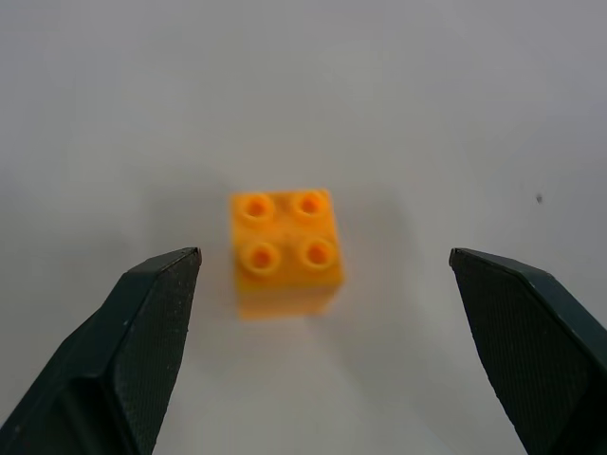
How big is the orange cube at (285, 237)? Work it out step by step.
Real size ≈ 4.2 cm
Endpoints: (283, 192), (291, 314)
Size in the image = sqrt((291 - 283)^2 + (314 - 192)^2) = 122 px
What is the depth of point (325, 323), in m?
0.132
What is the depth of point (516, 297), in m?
0.074
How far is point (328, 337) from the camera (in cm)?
13.0
